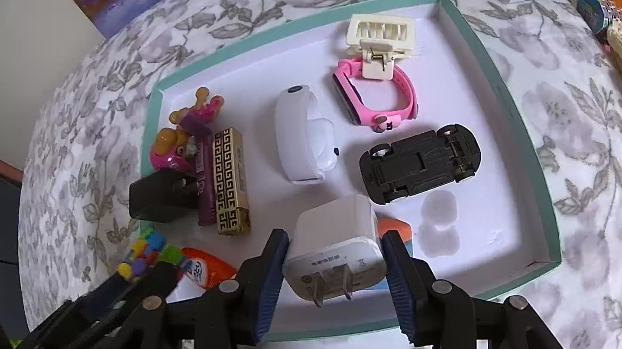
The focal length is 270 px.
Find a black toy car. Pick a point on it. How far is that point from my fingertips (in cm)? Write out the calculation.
Where the fingertips would meet: pixel (333, 239), depth ~ 12.9 cm
Black toy car: pixel (420, 164), depth ~ 14.8 cm
Ahead = object depth - fingertip depth = 14.8 - 12.9 = 1.9 cm
Right of the fingertips ~ 5.0 cm
Down from the fingertips ~ -3.8 cm
Distance = sqrt(ahead**2 + right**2 + down**2) = sqrt(1.9**2 + 5.0**2 + (-3.8)**2) = 6.6 cm
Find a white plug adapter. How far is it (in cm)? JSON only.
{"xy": [334, 251], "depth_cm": 8.9}
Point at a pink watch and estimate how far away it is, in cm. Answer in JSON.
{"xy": [377, 97], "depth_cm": 19.3}
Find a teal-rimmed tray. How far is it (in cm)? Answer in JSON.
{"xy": [496, 73], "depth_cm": 15.3}
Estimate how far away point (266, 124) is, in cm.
20.5
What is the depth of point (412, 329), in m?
0.06
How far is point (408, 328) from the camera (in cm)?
6.8
